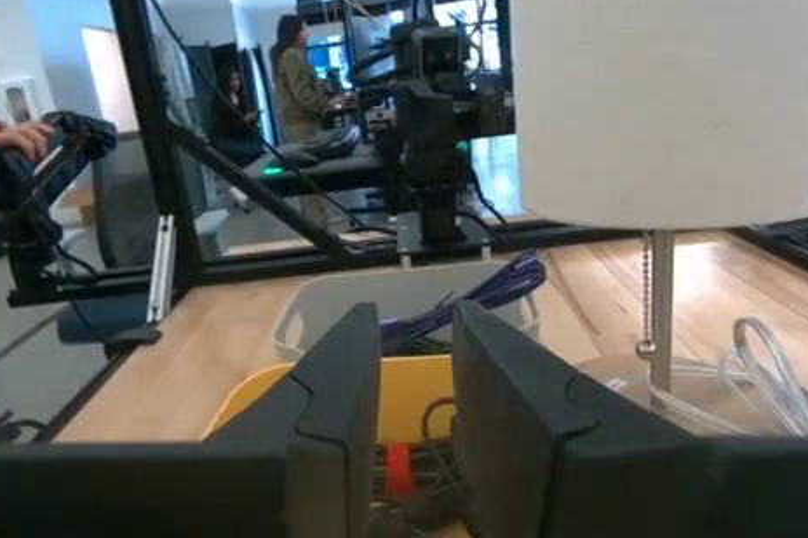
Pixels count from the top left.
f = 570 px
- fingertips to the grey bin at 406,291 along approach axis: 14in
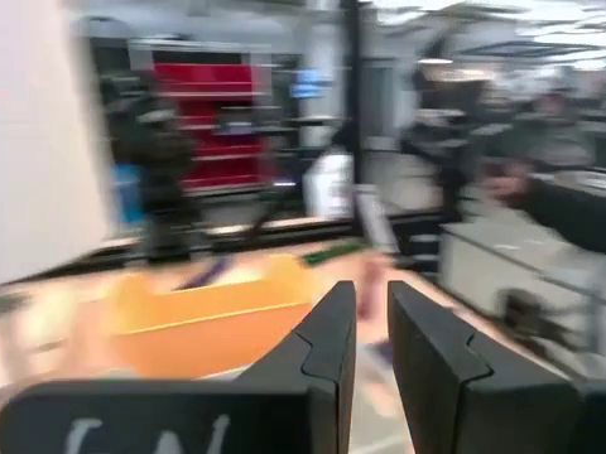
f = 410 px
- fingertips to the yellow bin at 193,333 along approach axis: 8in
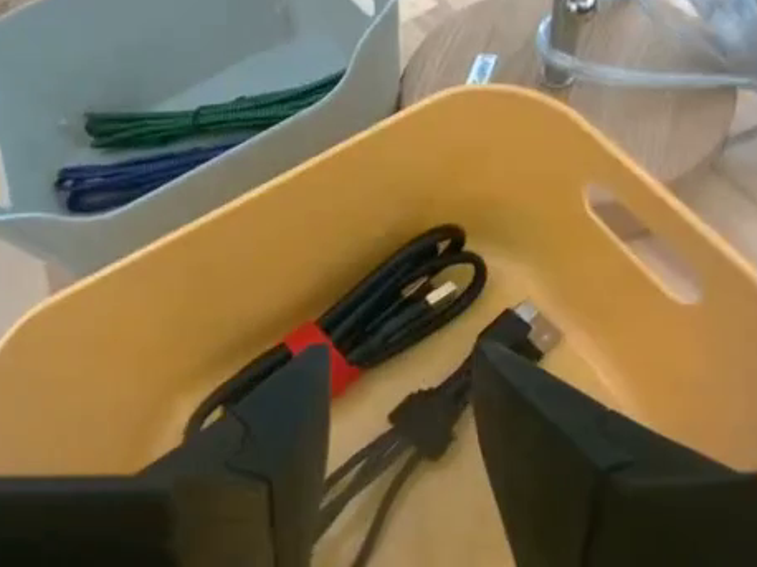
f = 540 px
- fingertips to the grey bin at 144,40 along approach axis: 9in
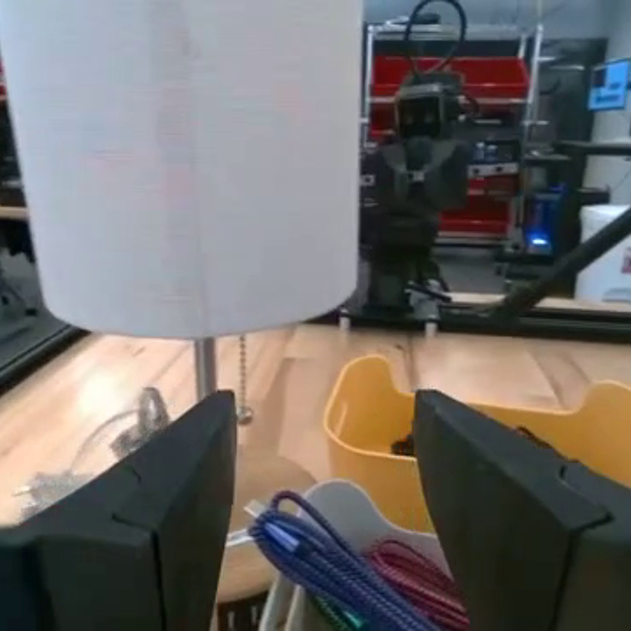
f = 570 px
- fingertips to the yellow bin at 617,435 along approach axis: 9in
